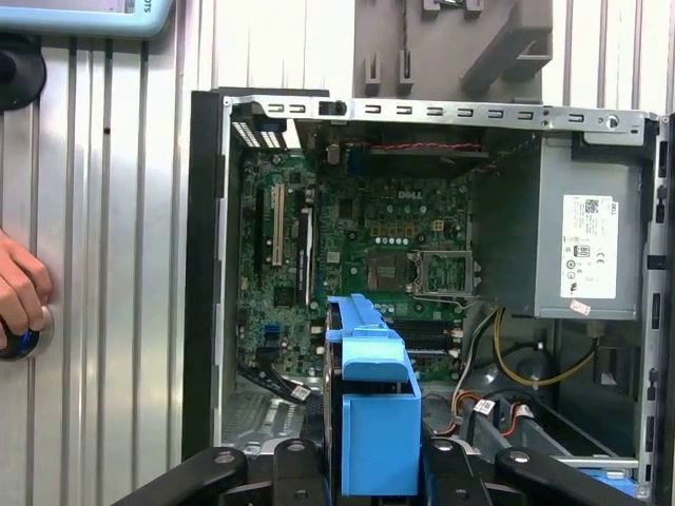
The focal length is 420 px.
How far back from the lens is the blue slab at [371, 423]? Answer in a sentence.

The camera is separated from the blue slab at [371, 423] by 10.7 centimeters.

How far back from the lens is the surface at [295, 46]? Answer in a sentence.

The camera is separated from the surface at [295, 46] by 46.9 centimeters.

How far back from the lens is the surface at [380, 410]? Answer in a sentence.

The camera is separated from the surface at [380, 410] by 10.7 centimeters.

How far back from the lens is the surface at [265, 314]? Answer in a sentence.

The camera is separated from the surface at [265, 314] by 45.2 centimeters.

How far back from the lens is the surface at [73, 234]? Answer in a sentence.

The camera is separated from the surface at [73, 234] by 46.9 centimeters.

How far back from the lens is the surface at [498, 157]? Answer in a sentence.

The camera is separated from the surface at [498, 157] by 38.5 centimeters.

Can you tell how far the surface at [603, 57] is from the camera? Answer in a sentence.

The surface at [603, 57] is at a depth of 47.3 centimeters.

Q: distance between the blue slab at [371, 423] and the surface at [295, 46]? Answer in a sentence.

The 3D distance between the blue slab at [371, 423] and the surface at [295, 46] comes to 46.1 centimeters.

